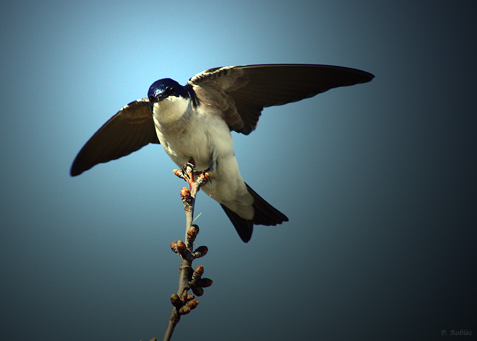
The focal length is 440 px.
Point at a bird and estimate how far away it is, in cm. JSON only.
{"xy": [213, 126], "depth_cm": 27.1}
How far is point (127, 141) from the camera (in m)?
0.32
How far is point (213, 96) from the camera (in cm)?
28.3
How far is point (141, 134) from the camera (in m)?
0.32
